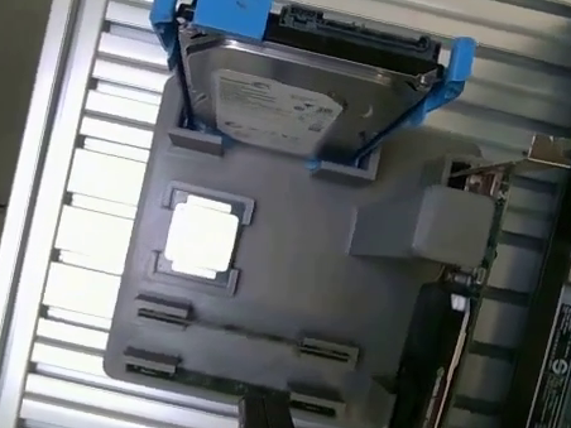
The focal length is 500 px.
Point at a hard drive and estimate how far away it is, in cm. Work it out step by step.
Position in the image: (302, 96)
Endpoints: (181, 54), (410, 108)
Apparent size = sqrt((410 - 181)**2 + (108 - 54)**2) = 235 px
True size ~ 9.8 cm
Depth = focal length * true size / apparent size = 500 * 9.8 / 235 = 20.9 cm
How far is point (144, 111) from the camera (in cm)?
33.8
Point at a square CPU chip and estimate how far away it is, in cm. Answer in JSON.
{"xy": [202, 239], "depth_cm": 31.8}
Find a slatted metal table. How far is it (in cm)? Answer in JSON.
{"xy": [75, 278], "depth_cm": 34.1}
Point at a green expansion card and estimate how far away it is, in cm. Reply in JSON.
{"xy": [440, 352], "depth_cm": 26.3}
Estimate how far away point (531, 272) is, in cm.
34.0
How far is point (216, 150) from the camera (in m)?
0.31
